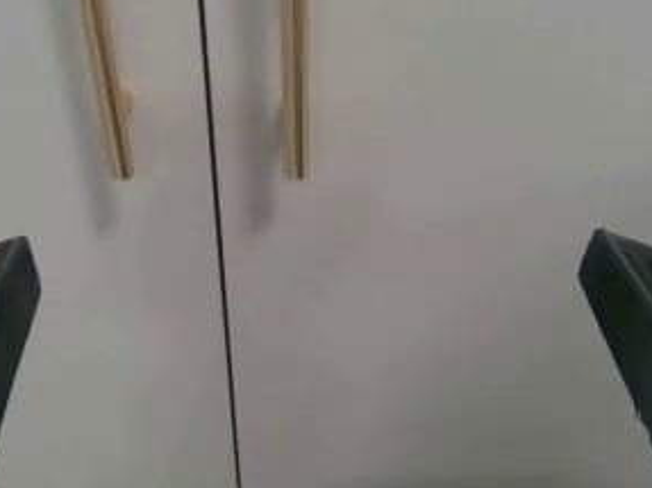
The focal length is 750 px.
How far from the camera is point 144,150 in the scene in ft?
1.135

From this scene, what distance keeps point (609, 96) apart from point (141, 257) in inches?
9.48

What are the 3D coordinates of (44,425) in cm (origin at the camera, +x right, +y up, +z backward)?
(-18.2, -11.7, -45.0)

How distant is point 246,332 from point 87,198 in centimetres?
12.1

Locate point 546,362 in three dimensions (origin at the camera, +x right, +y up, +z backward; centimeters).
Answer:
(13.2, -7.3, -45.5)

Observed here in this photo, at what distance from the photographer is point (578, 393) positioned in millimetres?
474

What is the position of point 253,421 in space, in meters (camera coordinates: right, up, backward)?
(-0.048, -0.115, -0.465)

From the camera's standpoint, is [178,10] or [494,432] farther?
[494,432]

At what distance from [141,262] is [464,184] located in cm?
17.1

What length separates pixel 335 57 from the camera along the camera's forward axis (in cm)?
33.0

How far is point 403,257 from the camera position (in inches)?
15.67

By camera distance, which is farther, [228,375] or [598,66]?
[228,375]

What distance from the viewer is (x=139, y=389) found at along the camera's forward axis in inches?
17.27

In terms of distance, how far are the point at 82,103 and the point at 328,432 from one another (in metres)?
0.266

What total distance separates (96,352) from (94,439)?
0.260 ft

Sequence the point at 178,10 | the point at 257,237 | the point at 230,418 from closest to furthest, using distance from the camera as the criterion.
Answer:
the point at 178,10, the point at 257,237, the point at 230,418

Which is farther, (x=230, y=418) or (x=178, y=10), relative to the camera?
(x=230, y=418)

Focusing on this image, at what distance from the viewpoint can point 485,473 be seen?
51.9 cm

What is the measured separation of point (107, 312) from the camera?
0.400 m

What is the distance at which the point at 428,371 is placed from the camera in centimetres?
45.1

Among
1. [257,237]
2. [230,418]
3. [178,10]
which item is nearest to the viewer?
[178,10]

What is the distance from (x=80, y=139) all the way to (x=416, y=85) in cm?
15.7

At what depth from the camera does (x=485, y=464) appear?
51.1 cm
